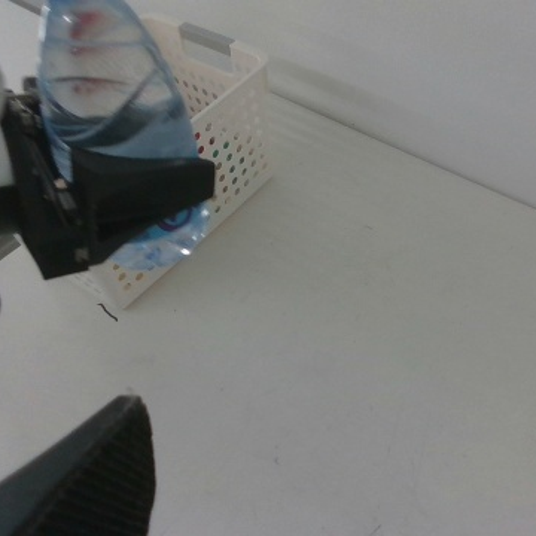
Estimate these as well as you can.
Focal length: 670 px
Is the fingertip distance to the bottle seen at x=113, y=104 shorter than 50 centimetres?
yes
